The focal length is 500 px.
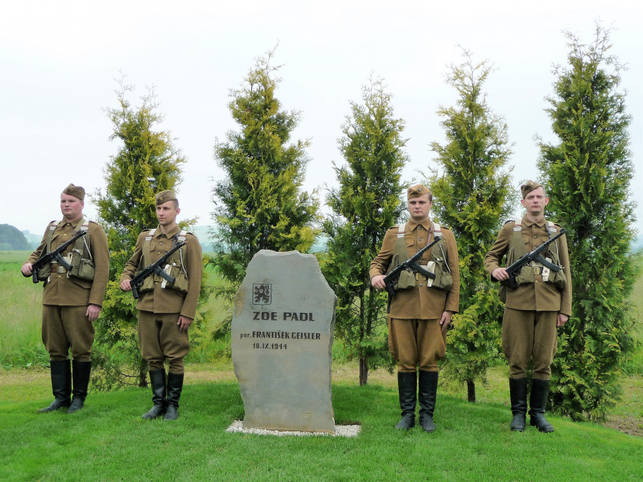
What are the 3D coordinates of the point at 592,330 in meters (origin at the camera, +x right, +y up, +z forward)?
(3.56, -1.17, 6.50)

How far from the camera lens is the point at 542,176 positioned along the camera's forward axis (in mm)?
7004

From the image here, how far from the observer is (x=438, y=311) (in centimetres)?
492

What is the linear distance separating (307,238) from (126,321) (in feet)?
10.0

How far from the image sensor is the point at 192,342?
764 cm

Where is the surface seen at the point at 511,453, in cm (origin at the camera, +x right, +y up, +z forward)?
(170, -190, 444)

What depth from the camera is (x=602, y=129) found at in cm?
675

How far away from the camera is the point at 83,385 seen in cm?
564

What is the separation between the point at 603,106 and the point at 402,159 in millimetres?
2769

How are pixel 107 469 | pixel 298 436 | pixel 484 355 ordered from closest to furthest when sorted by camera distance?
pixel 107 469 → pixel 298 436 → pixel 484 355

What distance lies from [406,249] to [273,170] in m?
3.17

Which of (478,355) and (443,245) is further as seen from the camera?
(478,355)

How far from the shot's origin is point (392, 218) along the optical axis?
286 inches

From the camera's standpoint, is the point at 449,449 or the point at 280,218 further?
the point at 280,218

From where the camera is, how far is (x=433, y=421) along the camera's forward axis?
542 centimetres

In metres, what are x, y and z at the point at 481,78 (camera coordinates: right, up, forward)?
(2.27, 2.31, 7.04)

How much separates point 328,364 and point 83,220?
3247 mm

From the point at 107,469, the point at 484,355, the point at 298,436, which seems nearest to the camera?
the point at 107,469

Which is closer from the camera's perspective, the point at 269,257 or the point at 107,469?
the point at 107,469

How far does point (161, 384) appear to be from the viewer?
5.39m

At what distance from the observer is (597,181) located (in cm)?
656

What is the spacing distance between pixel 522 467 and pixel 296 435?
2.08 meters

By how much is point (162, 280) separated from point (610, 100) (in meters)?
6.24
